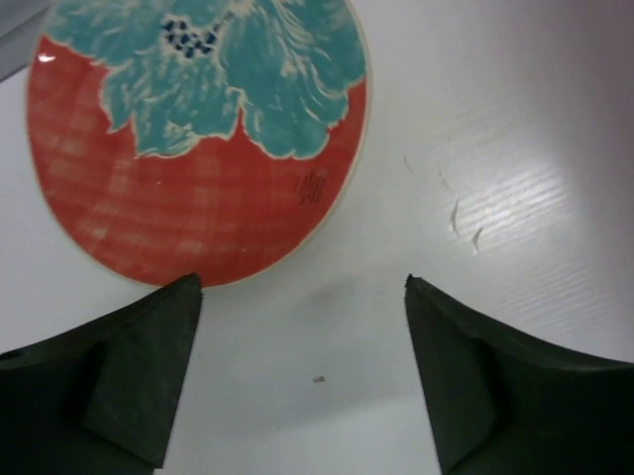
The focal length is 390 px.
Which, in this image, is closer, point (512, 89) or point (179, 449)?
point (512, 89)

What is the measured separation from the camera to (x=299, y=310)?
0.776 ft

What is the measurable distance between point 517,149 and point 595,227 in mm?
57

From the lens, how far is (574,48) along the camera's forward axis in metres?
0.203

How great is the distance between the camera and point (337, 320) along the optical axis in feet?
0.760

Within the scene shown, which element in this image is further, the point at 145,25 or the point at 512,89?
the point at 145,25

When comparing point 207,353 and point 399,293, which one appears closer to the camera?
point 399,293

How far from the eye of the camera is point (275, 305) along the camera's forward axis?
0.239 metres

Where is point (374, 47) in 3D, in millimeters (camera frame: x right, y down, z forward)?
(32, -111, 225)

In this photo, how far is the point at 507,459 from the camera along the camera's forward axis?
0.074 metres

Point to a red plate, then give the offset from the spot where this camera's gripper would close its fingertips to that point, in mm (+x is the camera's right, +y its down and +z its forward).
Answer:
(198, 198), offset (-67, -43, 87)

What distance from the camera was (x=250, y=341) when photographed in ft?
0.798

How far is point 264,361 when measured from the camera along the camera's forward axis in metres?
0.242

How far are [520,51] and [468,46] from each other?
1.09 inches

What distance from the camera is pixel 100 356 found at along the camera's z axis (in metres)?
0.080

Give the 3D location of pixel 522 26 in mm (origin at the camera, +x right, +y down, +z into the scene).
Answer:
(109, -115, 208)

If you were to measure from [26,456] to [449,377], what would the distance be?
3.60 inches

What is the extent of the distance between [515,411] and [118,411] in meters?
0.083

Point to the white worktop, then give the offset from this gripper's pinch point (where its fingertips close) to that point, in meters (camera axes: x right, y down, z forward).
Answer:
(515, 148), offset (0.113, -0.067, 0.061)
